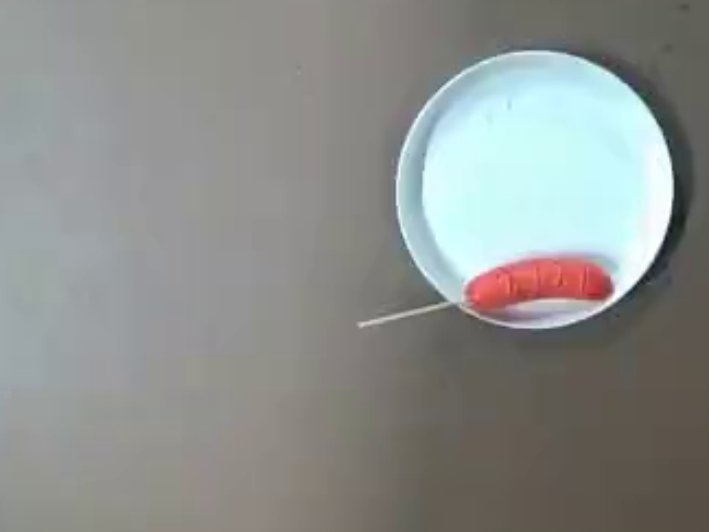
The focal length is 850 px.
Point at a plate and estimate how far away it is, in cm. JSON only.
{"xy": [537, 154], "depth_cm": 57.0}
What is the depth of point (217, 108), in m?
0.58
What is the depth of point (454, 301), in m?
0.58
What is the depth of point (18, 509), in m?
0.64
